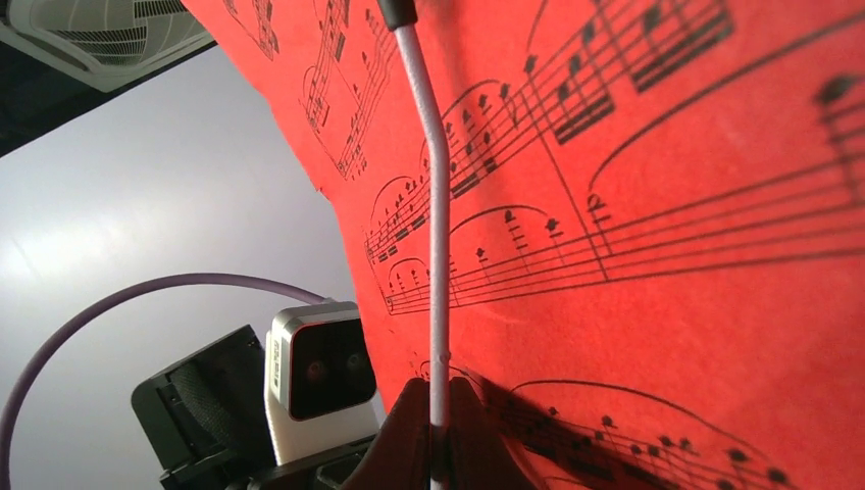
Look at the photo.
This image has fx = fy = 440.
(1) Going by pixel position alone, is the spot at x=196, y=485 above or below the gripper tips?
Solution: below
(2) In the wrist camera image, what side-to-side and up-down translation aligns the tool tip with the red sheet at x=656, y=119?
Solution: 2.5 cm to the right / 6.3 cm up
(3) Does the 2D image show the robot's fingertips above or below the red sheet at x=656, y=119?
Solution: below
